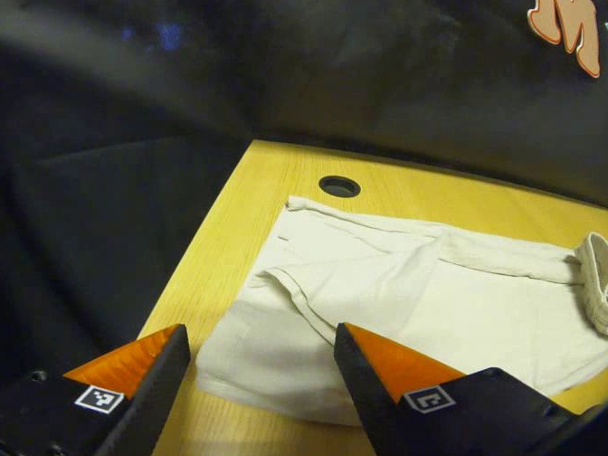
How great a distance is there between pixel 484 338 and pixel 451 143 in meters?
0.361

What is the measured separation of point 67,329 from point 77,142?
36.5 cm

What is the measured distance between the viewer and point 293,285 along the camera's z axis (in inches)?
7.35

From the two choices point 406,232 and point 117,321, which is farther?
point 117,321

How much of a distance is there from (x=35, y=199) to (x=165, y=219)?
0.764 feet

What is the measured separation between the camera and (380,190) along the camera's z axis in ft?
1.149

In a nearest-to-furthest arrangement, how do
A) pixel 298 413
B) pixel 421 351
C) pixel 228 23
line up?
pixel 298 413 < pixel 421 351 < pixel 228 23

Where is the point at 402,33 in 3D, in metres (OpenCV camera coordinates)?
(0.135, -0.269, 0.271)

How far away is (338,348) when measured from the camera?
0.143 meters

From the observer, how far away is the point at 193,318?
163 millimetres

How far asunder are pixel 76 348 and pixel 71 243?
22.5cm

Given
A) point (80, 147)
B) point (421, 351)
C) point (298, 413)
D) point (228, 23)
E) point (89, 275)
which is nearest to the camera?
point (298, 413)

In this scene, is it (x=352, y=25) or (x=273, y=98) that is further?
(x=273, y=98)

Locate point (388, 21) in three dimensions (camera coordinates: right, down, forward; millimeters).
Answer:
(117, -280, 257)

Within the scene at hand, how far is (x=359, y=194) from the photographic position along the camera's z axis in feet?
1.104

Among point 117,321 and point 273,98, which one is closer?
point 273,98

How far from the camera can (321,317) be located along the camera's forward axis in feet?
0.568

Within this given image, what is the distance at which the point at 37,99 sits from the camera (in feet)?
0.763

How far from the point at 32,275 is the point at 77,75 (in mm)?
360

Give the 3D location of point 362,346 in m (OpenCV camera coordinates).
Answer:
(0.028, 0.062, 0.123)

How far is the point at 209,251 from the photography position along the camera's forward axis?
0.719 ft

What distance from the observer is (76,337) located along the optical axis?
36.6 cm

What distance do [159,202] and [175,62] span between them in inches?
9.62
